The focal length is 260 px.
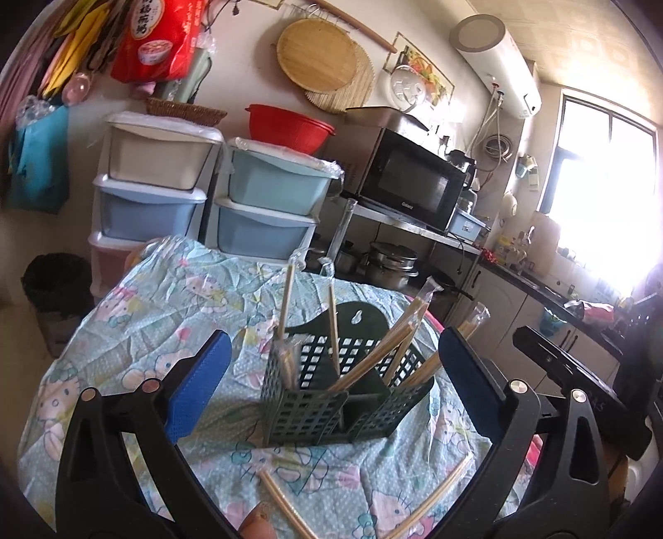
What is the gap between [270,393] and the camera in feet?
0.76

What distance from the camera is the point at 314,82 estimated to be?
2.722ft

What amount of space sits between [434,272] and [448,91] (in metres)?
1.22

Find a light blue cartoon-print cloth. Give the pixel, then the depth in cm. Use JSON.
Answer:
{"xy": [137, 315], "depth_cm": 30.7}

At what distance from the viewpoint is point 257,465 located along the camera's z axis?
7.56 inches

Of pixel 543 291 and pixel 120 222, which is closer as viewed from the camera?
pixel 120 222

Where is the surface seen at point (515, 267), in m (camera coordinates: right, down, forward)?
(1.398, 0.024, 1.572)

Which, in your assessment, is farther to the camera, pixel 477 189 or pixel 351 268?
pixel 477 189

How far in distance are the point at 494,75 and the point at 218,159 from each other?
1699 mm

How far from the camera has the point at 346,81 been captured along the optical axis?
899mm

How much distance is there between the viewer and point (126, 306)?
30.9cm

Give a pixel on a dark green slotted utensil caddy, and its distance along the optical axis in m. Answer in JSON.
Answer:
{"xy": [332, 398], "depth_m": 0.211}

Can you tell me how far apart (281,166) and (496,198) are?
1.73 m

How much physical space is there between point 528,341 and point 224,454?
0.963 feet

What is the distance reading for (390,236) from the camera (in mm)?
1502

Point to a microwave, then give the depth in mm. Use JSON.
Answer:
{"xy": [410, 183], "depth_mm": 838}

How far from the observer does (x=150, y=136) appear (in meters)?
0.44

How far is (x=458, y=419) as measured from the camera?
33.3 centimetres

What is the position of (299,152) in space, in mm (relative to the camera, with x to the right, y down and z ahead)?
(-85, -309, 659)

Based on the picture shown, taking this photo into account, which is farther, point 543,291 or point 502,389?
point 543,291
